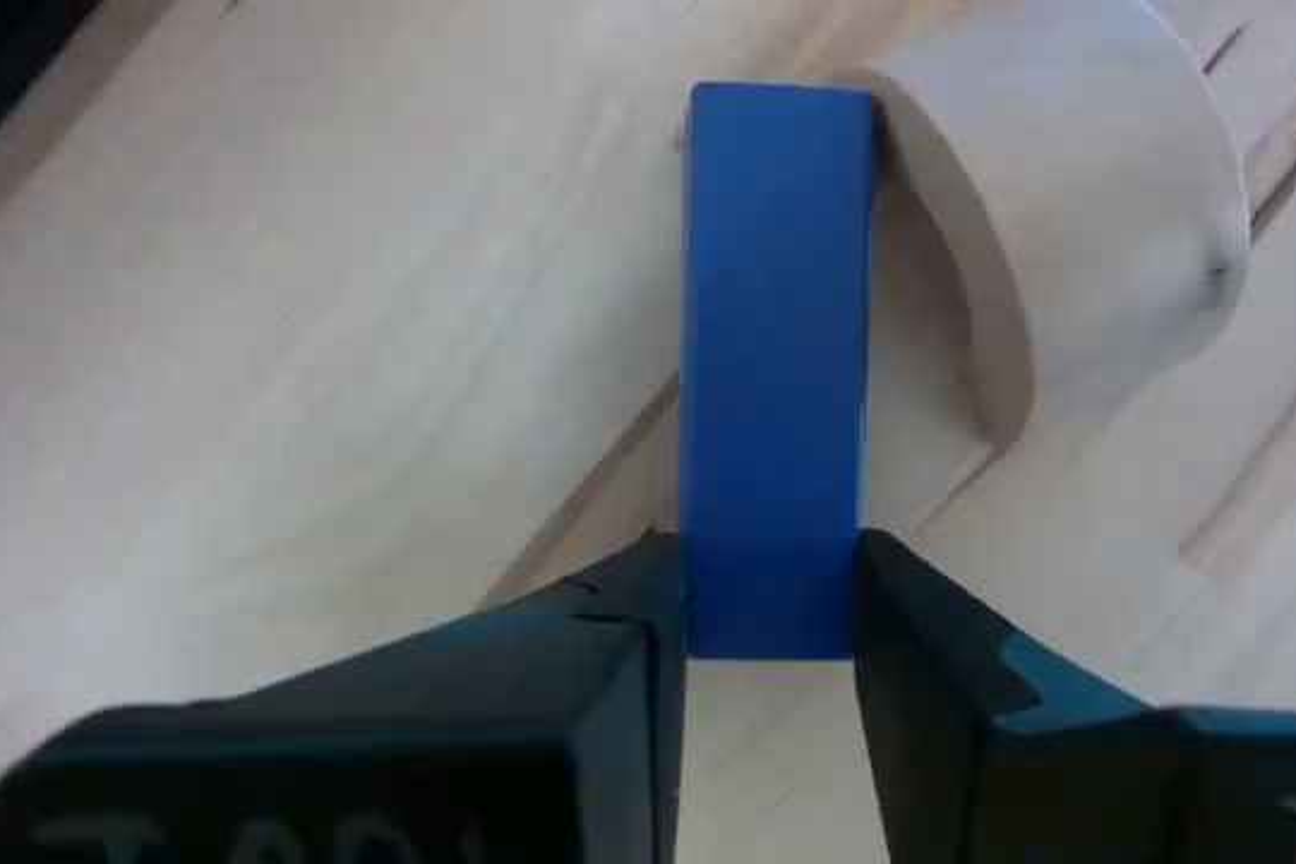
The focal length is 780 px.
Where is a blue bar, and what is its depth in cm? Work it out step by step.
Location: (774, 361)
Edge pixels: (760, 656), (784, 88)
Apparent size = √((784 - 760)² + (656 - 88)²) = 569 px
Actual size ≈ 7.1 cm
Depth = focal length × actual size / apparent size = 780 × 7.1 / 569 = 9.7 cm
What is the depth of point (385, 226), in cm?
11.1
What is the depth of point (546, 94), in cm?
11.0
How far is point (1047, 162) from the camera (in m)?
0.087
